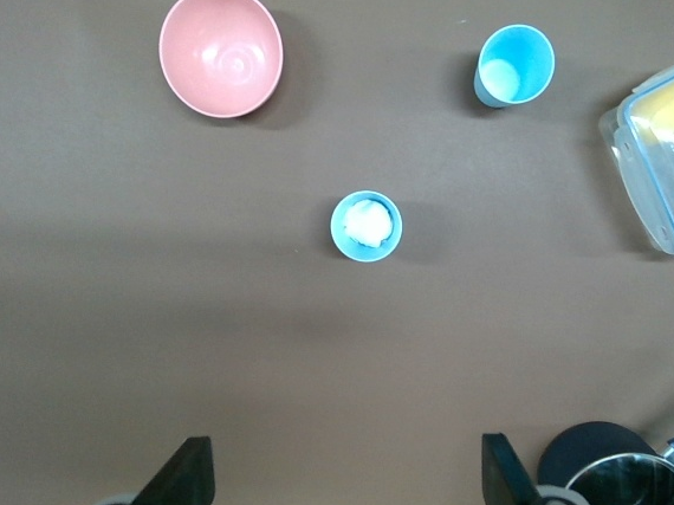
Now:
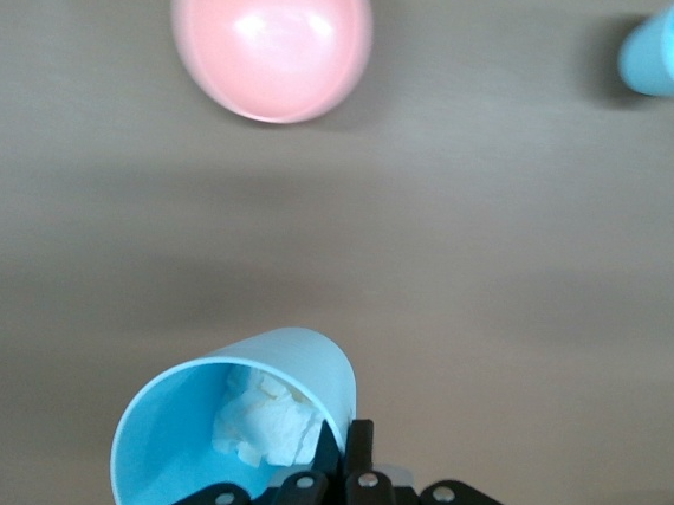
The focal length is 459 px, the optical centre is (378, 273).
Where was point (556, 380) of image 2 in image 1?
[442, 328]
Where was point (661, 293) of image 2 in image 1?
[520, 259]
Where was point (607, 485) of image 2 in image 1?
[490, 422]
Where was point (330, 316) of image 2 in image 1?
[265, 270]
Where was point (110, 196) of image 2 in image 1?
[106, 174]
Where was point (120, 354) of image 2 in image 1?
[104, 296]
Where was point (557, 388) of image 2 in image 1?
[444, 335]
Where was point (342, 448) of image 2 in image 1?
on the gripper
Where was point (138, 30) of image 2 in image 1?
[134, 56]
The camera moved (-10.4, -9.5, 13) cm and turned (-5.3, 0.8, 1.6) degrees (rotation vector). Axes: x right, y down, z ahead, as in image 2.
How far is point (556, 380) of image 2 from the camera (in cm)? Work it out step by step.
Same point in image 1: (442, 328)
Lens distortion: small
Without the rotation = (442, 328) rotated by (5.3, -0.8, -1.6) degrees = (436, 284)
Parallax in x = 436 - 556 = -120 px
Pixels from centre = 436 - 378 = 58 px
Depth = (focal length * move right - pixels from centre * move ahead) / parallax = (459 * (-10.4) - 58 * 13) / (-120) = (-4773.6 - 754) / (-120) = -5527.6 / (-120) = 46.1 cm
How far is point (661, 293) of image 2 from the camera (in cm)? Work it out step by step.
Same point in image 1: (520, 259)
Lens distortion: small
Without the rotation = (520, 259) rotated by (5.3, -0.8, -1.6) degrees = (513, 213)
Parallax in x = 513 - 661 = -148 px
Pixels from centre = 513 - 378 = 135 px
Depth = (focal length * move right - pixels from centre * move ahead) / parallax = (459 * (-10.4) - 135 * 13) / (-148) = (-4773.6 - 1755) / (-148) = -6528.6 / (-148) = 44.1 cm
